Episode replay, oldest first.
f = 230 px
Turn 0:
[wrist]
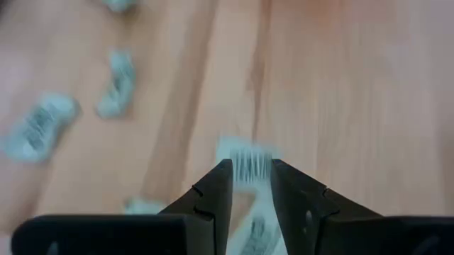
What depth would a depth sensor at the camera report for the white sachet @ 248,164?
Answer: 0.163m
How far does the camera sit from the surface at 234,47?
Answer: 0.196m
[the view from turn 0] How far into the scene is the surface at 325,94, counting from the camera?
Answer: 0.186m
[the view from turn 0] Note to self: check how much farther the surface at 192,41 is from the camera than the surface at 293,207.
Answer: 0.119m
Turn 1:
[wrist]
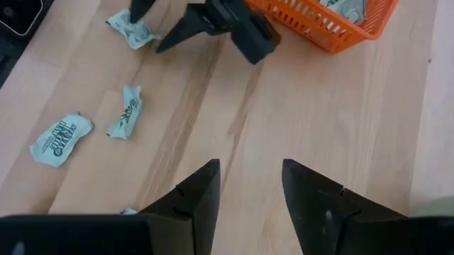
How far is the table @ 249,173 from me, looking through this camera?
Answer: 0.224m
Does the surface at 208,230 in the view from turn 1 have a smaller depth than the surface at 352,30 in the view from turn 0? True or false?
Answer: true
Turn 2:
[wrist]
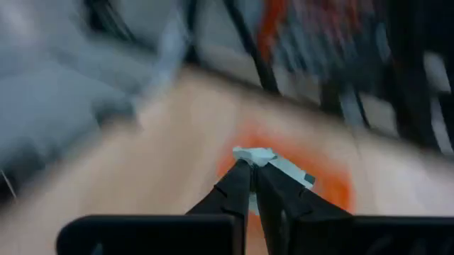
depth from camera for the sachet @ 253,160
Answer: 0.102m
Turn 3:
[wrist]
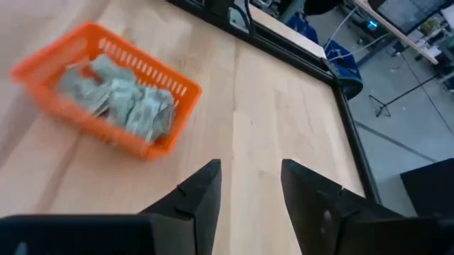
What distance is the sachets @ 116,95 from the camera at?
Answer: 0.244m
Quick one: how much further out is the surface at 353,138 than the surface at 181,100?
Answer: 0.222m
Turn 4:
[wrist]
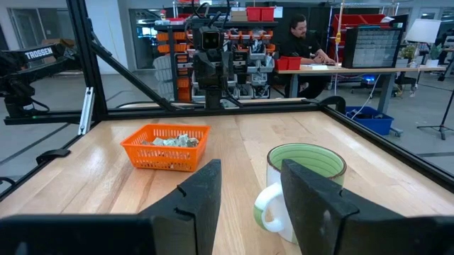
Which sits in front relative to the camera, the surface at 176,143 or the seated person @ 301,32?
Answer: the surface at 176,143
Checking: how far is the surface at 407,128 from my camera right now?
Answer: 2.832m
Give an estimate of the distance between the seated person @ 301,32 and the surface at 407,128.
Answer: 1.856m
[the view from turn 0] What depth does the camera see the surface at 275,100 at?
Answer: 0.183m
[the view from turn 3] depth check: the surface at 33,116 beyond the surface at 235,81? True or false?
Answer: false
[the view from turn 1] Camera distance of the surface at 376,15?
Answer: 0.225m
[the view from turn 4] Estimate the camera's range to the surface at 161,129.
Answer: 0.517m
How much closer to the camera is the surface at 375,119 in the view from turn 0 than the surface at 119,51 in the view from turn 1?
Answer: 0.055m
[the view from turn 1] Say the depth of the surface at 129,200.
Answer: 0.208m
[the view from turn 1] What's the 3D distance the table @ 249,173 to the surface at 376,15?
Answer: 0.201m
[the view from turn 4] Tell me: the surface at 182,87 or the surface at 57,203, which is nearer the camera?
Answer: the surface at 57,203
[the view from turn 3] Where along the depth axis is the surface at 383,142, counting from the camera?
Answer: 2.591m
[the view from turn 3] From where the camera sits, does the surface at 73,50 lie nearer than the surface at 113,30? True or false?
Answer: true
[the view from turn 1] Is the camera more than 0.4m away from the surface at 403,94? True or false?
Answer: false
